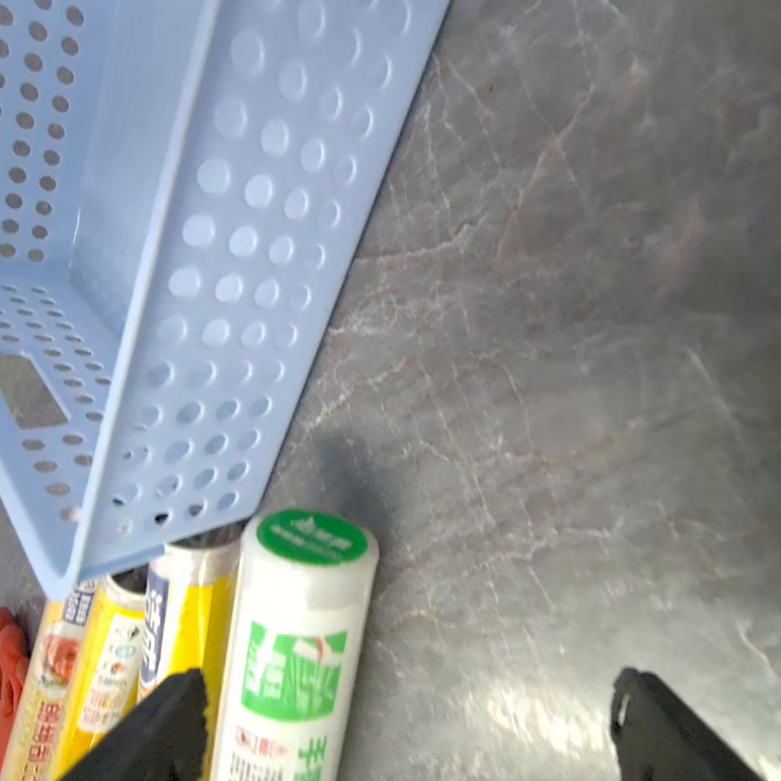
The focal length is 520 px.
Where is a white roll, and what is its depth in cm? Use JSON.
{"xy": [305, 581], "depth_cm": 16.3}
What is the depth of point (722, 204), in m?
0.128
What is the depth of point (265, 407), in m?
0.204
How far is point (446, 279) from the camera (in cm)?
17.4
